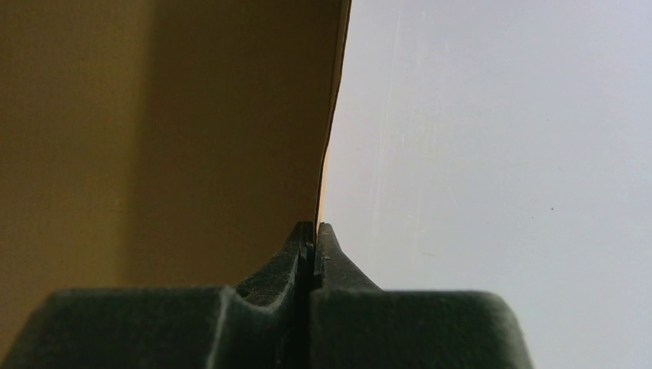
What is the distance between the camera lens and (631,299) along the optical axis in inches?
17.22

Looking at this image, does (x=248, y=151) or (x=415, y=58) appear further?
(x=415, y=58)

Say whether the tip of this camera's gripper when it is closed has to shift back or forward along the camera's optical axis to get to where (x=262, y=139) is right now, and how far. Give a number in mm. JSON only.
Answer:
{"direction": "forward", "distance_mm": 20}

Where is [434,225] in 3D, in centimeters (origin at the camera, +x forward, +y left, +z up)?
(50.5, -16.0, -5.9)

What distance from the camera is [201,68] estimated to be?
16.7 centimetres

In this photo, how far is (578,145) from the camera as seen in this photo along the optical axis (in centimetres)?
45.9

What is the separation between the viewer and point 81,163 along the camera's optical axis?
0.562 feet

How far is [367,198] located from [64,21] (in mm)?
420

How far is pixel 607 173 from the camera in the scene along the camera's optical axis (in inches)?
17.72

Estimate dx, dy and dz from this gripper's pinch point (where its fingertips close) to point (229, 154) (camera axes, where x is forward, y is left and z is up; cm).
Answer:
(2.1, 4.5, 3.5)

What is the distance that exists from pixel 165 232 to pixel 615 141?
55.8 centimetres

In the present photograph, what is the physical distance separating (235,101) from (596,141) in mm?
506

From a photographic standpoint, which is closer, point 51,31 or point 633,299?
point 51,31

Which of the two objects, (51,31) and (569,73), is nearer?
(51,31)

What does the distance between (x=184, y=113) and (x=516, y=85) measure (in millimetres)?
479

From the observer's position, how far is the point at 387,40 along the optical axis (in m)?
0.531

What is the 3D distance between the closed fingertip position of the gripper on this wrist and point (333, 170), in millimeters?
387

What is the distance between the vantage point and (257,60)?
166 millimetres

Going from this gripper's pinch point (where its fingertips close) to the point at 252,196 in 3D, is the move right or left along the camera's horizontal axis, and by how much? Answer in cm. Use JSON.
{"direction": "left", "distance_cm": 3.4}

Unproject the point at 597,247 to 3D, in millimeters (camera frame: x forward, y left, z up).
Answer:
(448, -367, -83)

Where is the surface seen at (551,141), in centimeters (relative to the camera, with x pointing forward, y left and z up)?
(46.6, -31.5, 6.3)

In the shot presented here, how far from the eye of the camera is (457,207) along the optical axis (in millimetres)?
495

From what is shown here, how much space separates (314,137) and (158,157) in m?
0.081

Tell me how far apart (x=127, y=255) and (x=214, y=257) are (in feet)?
0.149

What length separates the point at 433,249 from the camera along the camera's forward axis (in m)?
0.503
